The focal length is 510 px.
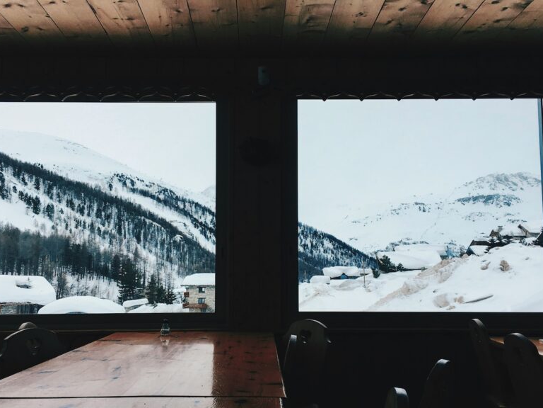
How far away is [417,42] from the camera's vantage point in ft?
11.6

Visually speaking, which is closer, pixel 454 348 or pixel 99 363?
pixel 99 363

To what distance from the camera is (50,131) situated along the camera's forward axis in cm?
378

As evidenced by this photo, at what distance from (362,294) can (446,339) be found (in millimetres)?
649

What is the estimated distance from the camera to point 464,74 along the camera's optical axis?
148 inches

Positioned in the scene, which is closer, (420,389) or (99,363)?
(99,363)

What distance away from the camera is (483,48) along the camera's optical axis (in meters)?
3.66

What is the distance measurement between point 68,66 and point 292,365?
2.68 m

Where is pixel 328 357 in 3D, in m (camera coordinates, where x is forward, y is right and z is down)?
(3.54, 0.40, 1.07)

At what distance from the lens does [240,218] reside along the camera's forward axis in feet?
11.9

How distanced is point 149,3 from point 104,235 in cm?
167

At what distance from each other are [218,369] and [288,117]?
2.08 metres

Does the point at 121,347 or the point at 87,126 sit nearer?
the point at 121,347

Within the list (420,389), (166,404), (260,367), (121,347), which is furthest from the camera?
(420,389)

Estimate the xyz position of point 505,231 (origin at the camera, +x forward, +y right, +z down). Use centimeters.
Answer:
(381, 174, 20)

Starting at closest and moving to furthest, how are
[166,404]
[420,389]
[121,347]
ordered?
[166,404], [121,347], [420,389]

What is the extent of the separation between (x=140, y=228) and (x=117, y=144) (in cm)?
66

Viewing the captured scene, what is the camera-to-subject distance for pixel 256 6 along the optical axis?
9.88 ft

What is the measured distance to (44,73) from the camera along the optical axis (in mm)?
3679

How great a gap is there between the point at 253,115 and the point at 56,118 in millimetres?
1488

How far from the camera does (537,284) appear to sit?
3.73m

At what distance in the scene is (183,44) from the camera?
351 centimetres

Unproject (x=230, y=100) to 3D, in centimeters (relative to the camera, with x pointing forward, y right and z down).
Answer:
(370, -30, -75)
